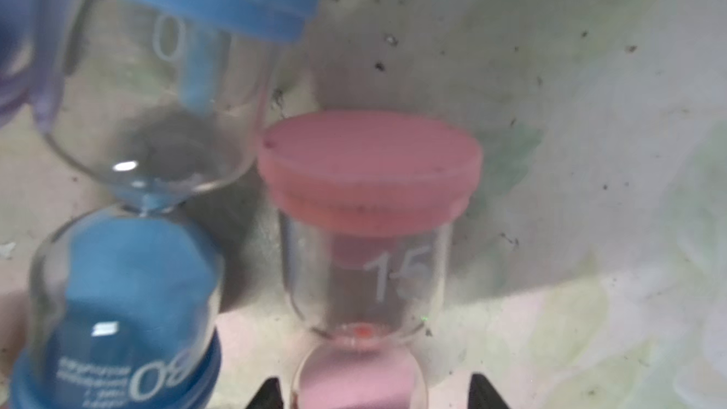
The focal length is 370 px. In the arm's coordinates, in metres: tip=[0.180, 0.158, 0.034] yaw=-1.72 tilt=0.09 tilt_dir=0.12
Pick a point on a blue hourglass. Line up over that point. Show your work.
Blue hourglass: at (127, 295)
Spot straight below the gripper: (367, 316)
Gap right in the image: about -0.052 m
Gap up in the image: about 0.031 m
Image right, in the arm's axes = (cos(yaw), sin(yaw)) = (cos(-1.72), sin(-1.72)) = (-0.149, -0.989)
Image up, in the arm's axes = (-sin(yaw), cos(yaw)) = (0.989, -0.149)
Move = gap right * image right + gap up * image up = -0.052 * (-0.149, -0.989) + 0.031 * (0.989, -0.149) = (0.038, 0.047) m
New position = tip + move = (0.180, 0.158) + (0.038, 0.047) = (0.218, 0.205) m
Length of the move = sqrt(0.038^2 + 0.047^2) = 0.060 m
Lined up before moving (within 0.02 m)? 0.060 >= 0.02, so no
